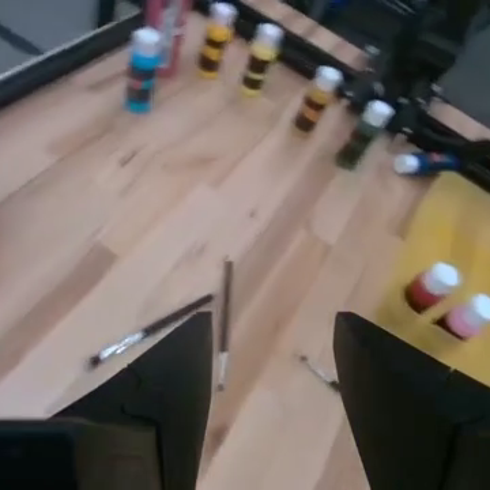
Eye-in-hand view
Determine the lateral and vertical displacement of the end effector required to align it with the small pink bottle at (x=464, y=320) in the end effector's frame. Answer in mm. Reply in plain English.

Go 219 mm to the right and 169 mm down.

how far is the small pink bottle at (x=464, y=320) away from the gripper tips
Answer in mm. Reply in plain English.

It measures 412 mm.

